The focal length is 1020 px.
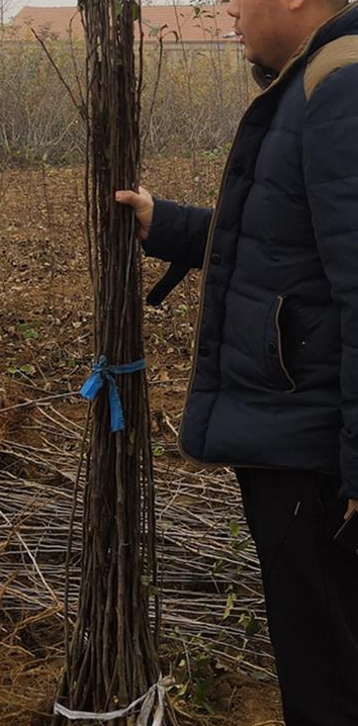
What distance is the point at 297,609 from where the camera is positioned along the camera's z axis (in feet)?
5.59

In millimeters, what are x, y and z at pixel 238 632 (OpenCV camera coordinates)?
(156, 712, 2805)

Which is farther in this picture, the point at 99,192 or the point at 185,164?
the point at 185,164

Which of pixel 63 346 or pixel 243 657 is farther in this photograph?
pixel 63 346

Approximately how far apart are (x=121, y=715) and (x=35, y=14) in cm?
2647

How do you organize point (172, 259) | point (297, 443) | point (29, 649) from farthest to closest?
point (29, 649), point (172, 259), point (297, 443)

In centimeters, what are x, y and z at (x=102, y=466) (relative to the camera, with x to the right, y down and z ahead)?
(-15, 20, 198)

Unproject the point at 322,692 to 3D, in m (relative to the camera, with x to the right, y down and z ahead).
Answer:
(0.23, 0.53, 1.73)

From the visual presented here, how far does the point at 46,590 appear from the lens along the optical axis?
9.40 feet

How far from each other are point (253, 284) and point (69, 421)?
99.9 inches

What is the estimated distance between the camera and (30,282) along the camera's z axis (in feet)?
21.0

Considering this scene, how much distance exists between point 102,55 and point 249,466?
768mm

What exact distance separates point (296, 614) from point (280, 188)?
69 cm

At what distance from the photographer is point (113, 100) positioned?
5.89 ft

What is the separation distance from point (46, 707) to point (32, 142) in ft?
30.2

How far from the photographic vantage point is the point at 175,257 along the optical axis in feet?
6.34

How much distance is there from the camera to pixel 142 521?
2093 mm

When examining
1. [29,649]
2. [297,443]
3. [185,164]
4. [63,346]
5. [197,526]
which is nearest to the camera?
[297,443]

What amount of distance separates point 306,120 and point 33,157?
9.36 meters

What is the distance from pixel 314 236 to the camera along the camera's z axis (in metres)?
1.58

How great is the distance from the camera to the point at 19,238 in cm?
744

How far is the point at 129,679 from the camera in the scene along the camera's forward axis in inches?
79.3
